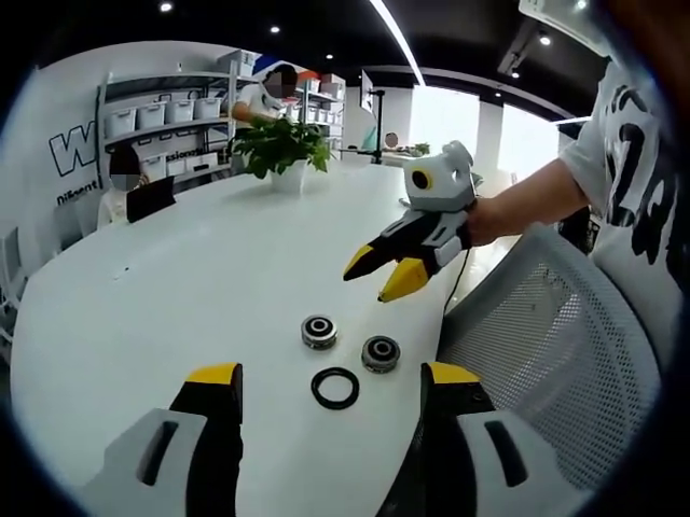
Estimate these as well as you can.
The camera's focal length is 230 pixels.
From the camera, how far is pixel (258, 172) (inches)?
approximately 30.1 in
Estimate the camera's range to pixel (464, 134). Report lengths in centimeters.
approximately 390.9 cm
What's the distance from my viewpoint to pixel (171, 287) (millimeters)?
approximately 320 mm
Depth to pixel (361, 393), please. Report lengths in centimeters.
approximately 20.5 cm
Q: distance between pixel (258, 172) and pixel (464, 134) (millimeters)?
approximately 5003 mm
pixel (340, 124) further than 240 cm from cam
yes
